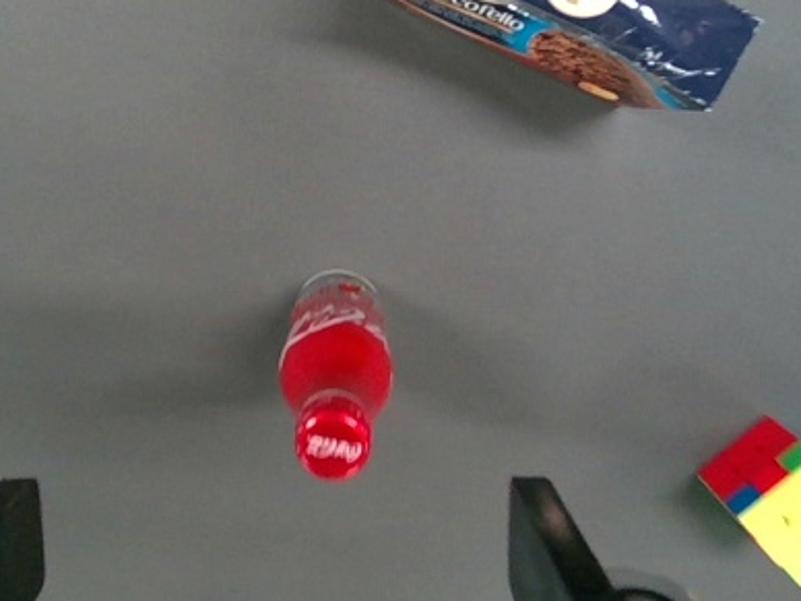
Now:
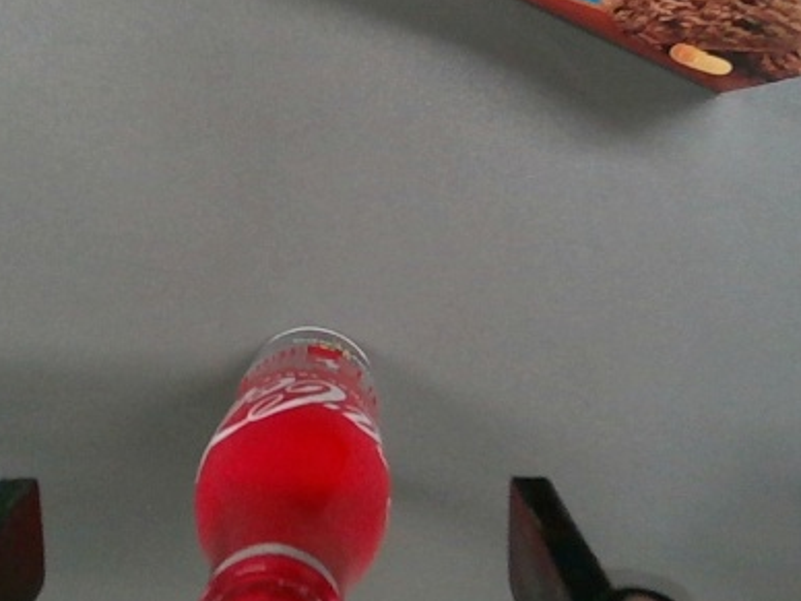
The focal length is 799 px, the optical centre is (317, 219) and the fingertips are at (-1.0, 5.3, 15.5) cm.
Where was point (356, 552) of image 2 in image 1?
[375, 400]
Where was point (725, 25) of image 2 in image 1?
[607, 76]
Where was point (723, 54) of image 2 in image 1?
[610, 90]
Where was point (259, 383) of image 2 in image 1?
[310, 308]
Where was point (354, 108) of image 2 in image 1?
[365, 120]
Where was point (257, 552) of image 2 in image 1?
[324, 394]
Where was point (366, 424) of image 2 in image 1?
[378, 333]
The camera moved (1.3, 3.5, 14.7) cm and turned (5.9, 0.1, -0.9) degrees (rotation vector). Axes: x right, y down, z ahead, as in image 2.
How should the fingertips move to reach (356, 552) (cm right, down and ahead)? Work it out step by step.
In image 1: (375, 400)
Lens distortion: small
Without the rotation = (375, 400) rotated by (-5.9, -0.1, 0.9) degrees = (372, 490)
Shift in y = 490 − 552 = -62 px
Pixels from centre = 490 − 219 = 271 px
Depth = (focal length × move down − pixels from centre × move ahead) / shift = (799 × 3.5 − 271 × 14.7) / (-62) = (2796.5 − 3983.7) / (-62) = -1187.2 / (-62) = 19.1 cm
Right of the camera = (x − centre x) × depth / focal length = (356 − 317) × 19.1 / 799 = 0.9 cm
Down from the camera = (y − centre y) × depth / focal length = (552 − 219) × 19.1 / 799 = 8.0 cm
From the fingertips = (right, down, depth) − fingertips = (0.9, 8.0, 19.1) − (-1.0, 5.3, 15.5) = (1.9, 2.7, 3.6) cm
Between the fingers? no
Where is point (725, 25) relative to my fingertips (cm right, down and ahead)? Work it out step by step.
In image 1: (607, 76)
Lens distortion: small
Without the rotation = (607, 76) rotated by (-5.9, -0.1, 0.9) degrees = (603, 164)
Shift in y = 164 − 25 = 139 px
Pixels from centre = 164 − 219 = -55 px
Depth = (focal length × move down − pixels from centre × move ahead) / shift = (799 × 3.5 − (-55) × 14.7) / 139 = (2796.5 − (-808.5)) / 139 = 3605 / 139 = 25.9 cm
Right of the camera ≈ 13.3 cm
Down from the camera ≈ -6.4 cm
From the fingertips = (right, down, depth) − fingertips = (13.3, -6.4, 25.9) − (-1.0, 5.3, 15.5) = (14.3, -11.7, 10.4) cm
Between the fingers? no
